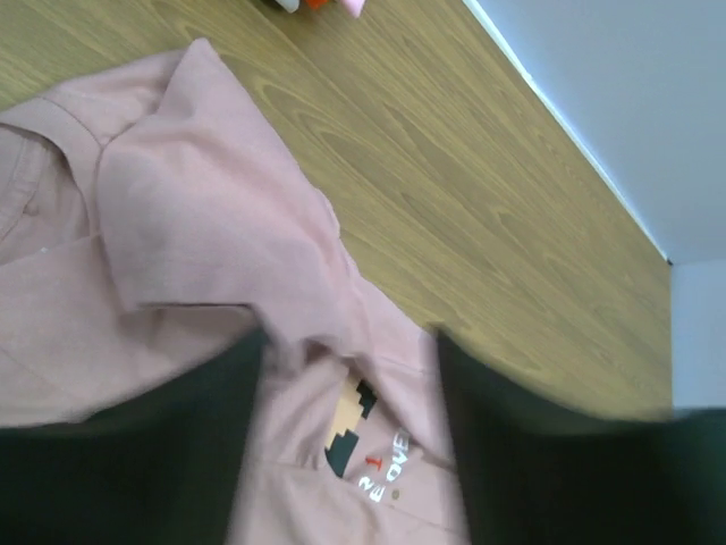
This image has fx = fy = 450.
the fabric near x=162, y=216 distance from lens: 25.8 centimeters
